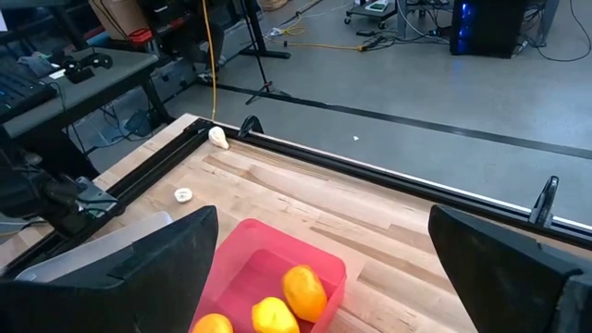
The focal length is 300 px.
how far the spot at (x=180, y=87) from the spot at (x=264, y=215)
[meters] 3.333 m
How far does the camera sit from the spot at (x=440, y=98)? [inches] 90.8 in
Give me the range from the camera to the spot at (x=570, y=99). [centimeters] 199.0 cm
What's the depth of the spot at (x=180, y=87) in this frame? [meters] 3.445 m
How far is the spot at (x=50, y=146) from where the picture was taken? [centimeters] 82.1 cm
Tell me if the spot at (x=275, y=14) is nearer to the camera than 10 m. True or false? True
